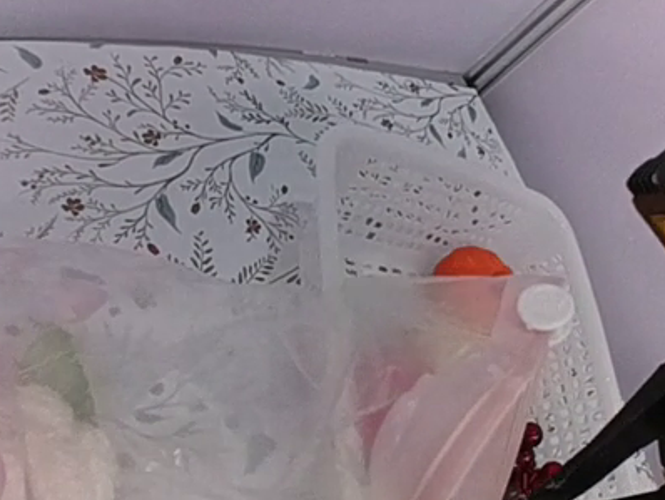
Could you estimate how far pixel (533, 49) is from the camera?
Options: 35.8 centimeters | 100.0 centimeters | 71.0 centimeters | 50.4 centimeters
71.0 centimeters
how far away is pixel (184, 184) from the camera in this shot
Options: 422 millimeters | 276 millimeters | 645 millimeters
422 millimeters
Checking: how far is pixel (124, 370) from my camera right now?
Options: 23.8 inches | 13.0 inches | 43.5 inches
13.0 inches
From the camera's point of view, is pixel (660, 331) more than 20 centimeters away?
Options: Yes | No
Yes
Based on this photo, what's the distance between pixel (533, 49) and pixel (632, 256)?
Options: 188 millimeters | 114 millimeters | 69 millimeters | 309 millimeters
309 millimeters
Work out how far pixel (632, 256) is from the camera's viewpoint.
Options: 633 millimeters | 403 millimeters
633 millimeters
